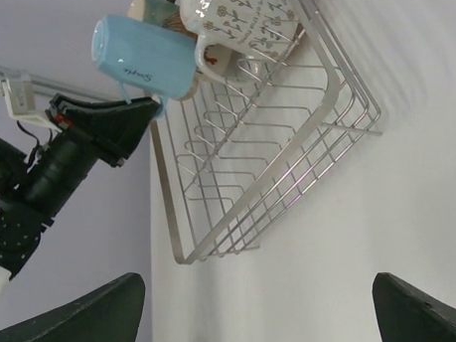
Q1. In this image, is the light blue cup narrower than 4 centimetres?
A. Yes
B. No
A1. B

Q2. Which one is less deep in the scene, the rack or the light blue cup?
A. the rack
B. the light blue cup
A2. B

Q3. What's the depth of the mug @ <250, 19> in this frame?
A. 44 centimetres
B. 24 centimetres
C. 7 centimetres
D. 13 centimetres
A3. A

